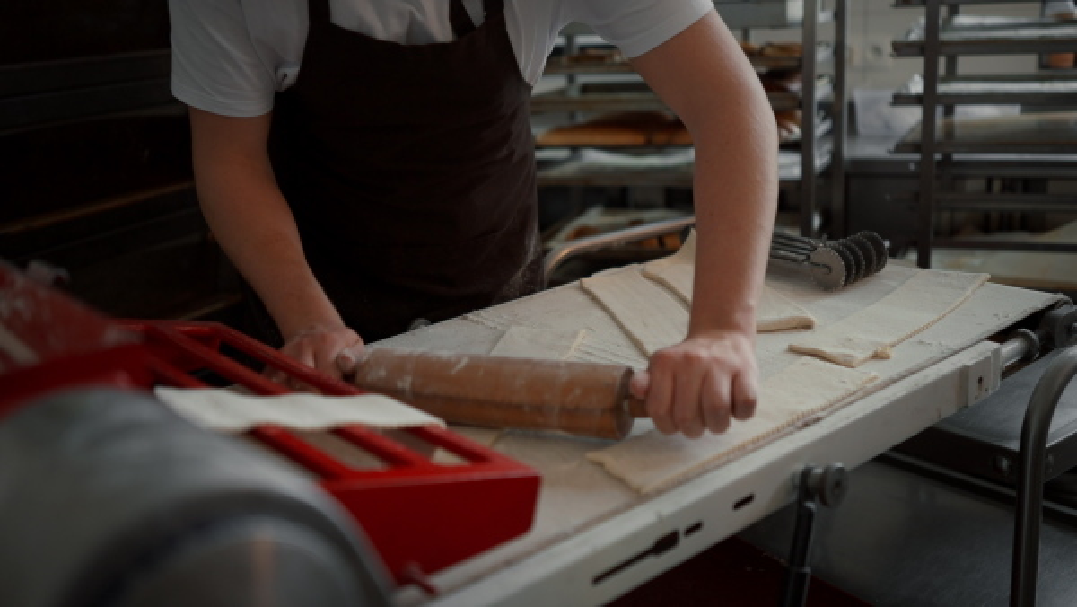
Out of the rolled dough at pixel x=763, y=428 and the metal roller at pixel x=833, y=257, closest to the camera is the rolled dough.
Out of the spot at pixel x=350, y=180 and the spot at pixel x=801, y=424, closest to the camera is the spot at pixel x=801, y=424.
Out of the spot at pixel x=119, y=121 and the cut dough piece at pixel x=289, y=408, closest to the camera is the cut dough piece at pixel x=289, y=408.
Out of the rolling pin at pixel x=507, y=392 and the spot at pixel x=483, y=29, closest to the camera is the rolling pin at pixel x=507, y=392.
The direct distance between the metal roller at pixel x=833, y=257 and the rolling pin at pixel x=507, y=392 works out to 0.60 m.
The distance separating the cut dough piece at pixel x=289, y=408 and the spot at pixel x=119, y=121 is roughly 1.45 m.
